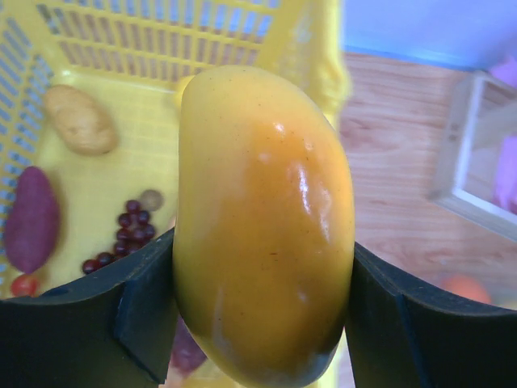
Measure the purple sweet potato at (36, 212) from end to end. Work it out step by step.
Physical size ~ 10.2 cm
Opposite edges: (20, 270), (47, 178)
Size in pixels = sqrt((47 - 20)**2 + (270 - 178)**2) = 96 px
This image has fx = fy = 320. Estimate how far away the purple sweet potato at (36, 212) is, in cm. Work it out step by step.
Distance = focal length * physical size / size in pixels = 320 * 10.2 / 96 = 34.0 cm
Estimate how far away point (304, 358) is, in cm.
10.2
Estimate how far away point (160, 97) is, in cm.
43.3
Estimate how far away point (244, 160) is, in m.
0.093
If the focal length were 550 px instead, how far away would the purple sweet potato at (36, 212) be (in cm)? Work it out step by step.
Distance = focal length * physical size / size in pixels = 550 * 10.2 / 96 = 58.4 cm
